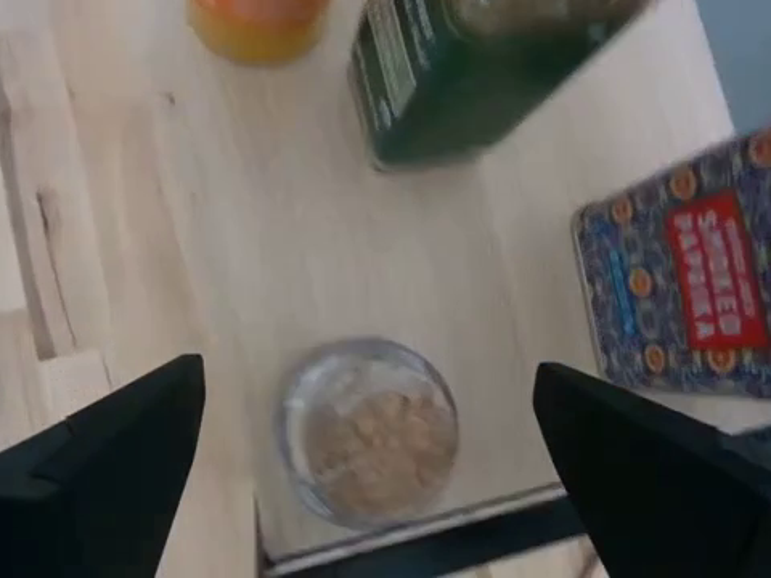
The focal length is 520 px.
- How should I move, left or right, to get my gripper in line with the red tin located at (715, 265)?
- right
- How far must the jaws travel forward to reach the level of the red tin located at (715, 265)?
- 25 millimetres
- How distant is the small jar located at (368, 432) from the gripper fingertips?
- 12 millimetres
